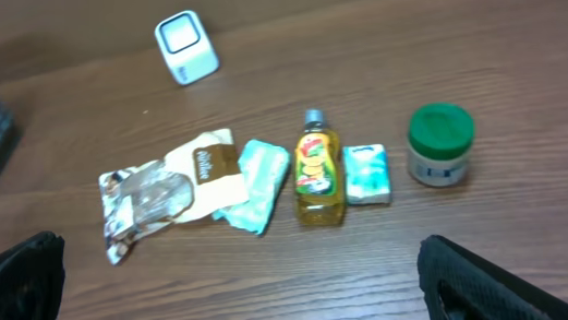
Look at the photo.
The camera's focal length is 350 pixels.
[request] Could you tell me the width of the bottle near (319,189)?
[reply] roughly 54 millimeters
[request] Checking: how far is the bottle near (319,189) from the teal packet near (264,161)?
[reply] roughly 98 millimeters
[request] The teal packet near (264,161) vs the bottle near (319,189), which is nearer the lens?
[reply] the bottle
